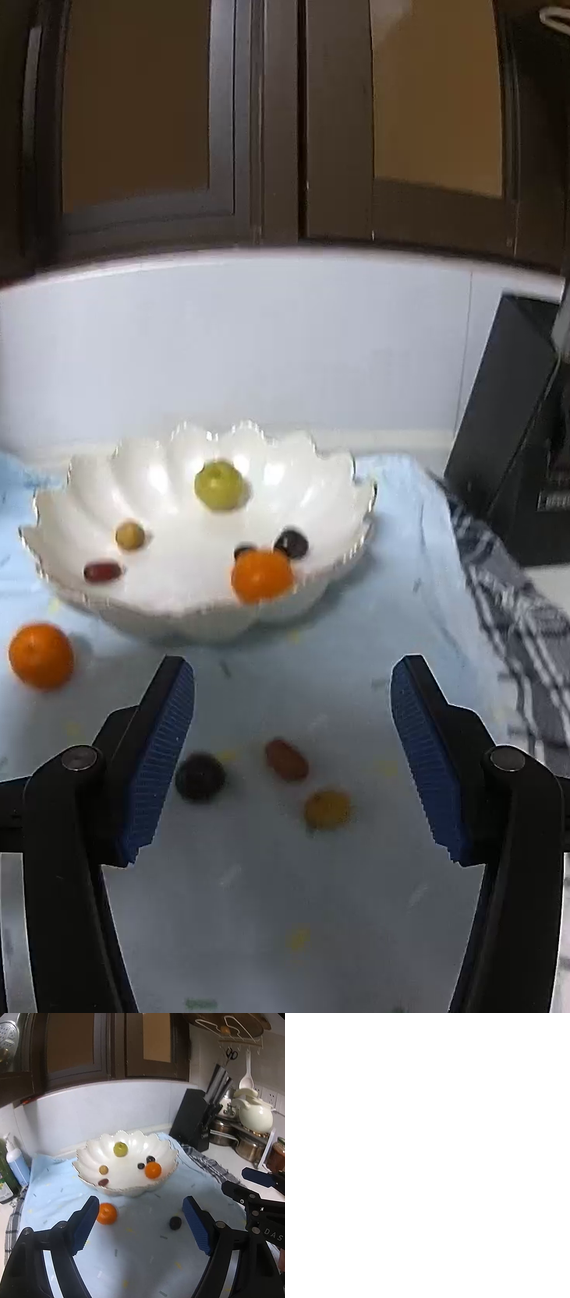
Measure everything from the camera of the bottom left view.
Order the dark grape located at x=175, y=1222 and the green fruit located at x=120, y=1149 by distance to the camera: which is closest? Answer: the dark grape
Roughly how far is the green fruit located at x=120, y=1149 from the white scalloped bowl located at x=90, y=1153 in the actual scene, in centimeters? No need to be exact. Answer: 10 centimeters
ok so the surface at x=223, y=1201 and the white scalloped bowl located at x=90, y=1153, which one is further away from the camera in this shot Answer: the white scalloped bowl located at x=90, y=1153
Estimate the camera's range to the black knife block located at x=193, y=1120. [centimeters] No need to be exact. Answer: 44 centimeters
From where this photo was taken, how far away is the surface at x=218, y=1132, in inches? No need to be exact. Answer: 20 inches
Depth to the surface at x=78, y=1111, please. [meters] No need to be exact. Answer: 0.38 meters
